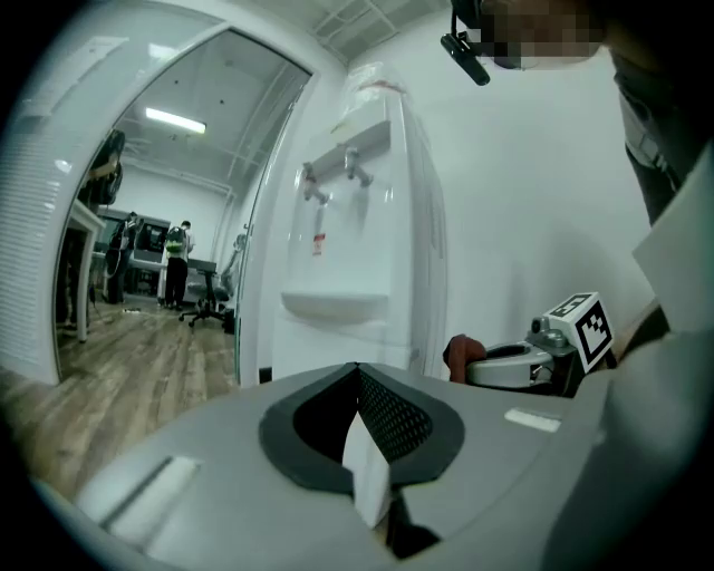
Report the depth value at the spot at (x=326, y=259). Use centimetres. No need to be exact.
=> 32 cm.
distance from camera to the spot at (x=252, y=277) (centimetres)? No need to be exact.
=> 69 cm.
Could you work out the distance between the spot at (x=507, y=243) and the spot at (x=215, y=284) (centimetres)? No need to be exact.
=> 256 cm.
what's the gap in depth from the spot at (x=507, y=243) to the spot at (x=215, y=284)
Use centimetres. No need to be exact.
=> 143 cm.
What's the as-the-crow-flies distance from the spot at (x=279, y=389) to the spot at (x=252, y=277) (centimetres)? No need to be exact.
=> 76 cm.
How far is the spot at (x=209, y=309) from me, looking through this camera (centimetres)? No need to be exact.
=> 173 cm.
depth from camera for the spot at (x=357, y=185)
Use centimetres. No need to be exact.
=> 30 cm.
